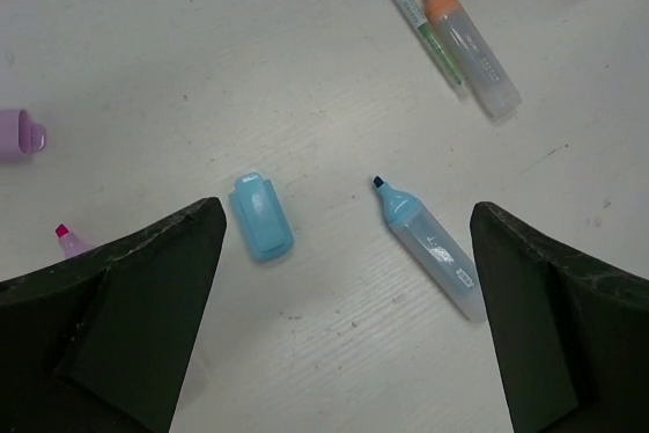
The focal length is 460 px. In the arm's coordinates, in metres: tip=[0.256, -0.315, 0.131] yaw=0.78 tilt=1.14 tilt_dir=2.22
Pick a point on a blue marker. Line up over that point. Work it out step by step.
Blue marker: at (410, 219)
Where the gripper would land: (298, 234)
Gap right in the image ≈ 0.061 m
Gap up in the image ≈ 0.008 m
Image right, in the arm's axes = (cos(yaw), sin(yaw)) = (cos(0.78), sin(0.78)) = (0.711, 0.703)
Image up, in the arm's axes = (-sin(yaw), cos(yaw)) = (-0.703, 0.711)
Move = gap right * image right + gap up * image up = 0.061 * (0.711, 0.703) + 0.008 * (-0.703, 0.711) = (0.038, 0.049) m
Target = tip + move = (0.256, -0.315) + (0.038, 0.049) = (0.294, -0.266) m
Length of the move = sqrt(0.038^2 + 0.049^2) = 0.062 m
Lined up already (within 0.02 m)? 0.062 >= 0.02, so no
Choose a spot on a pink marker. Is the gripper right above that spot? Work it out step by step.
Pink marker: at (67, 236)
Where the gripper would land: (298, 234)
Gap right in the image ≈ -0.117 m
Gap up in the image ≈ -0.004 m
Image right, in the arm's axes = (cos(yaw), sin(yaw)) = (cos(0.78), sin(0.78)) = (0.711, 0.703)
Image up, in the arm's axes = (-sin(yaw), cos(yaw)) = (-0.703, 0.711)
Move = gap right * image right + gap up * image up = -0.117 * (0.711, 0.703) + (-0.004) * (-0.703, 0.711) = (-0.080, -0.085) m
Target = tip + move = (0.256, -0.315) + (-0.080, -0.085) = (0.176, -0.400) m
Length of the move = sqrt((-0.080)^2 + (-0.085)^2) = 0.117 m
Lined up (within 0.02 m)? 0.117 >= 0.02, so no
